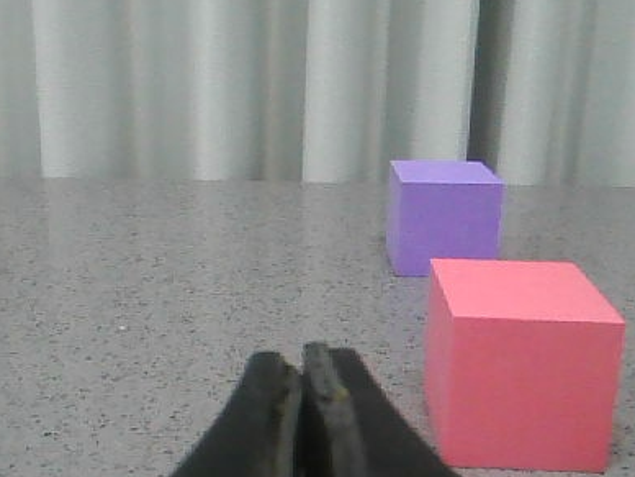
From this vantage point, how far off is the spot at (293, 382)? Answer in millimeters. The depth is 111 millimeters.
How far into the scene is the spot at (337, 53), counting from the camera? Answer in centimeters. Around 68 centimeters.
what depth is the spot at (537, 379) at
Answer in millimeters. 288 millimeters.
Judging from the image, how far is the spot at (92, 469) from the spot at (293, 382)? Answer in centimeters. Around 21 centimeters, point to point.
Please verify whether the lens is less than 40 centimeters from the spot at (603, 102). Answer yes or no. No
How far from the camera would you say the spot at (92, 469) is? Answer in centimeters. Its depth is about 29 centimeters.
